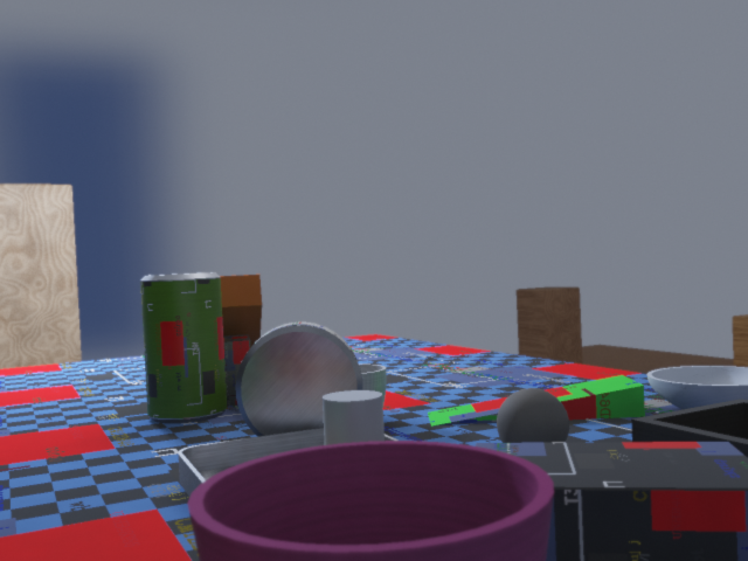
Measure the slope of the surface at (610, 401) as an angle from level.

around 90 degrees

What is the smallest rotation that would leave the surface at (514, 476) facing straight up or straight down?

around 81 degrees

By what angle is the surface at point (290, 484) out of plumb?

around 9 degrees

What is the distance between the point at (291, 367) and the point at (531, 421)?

around 6.3 inches

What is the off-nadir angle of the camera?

around 89 degrees

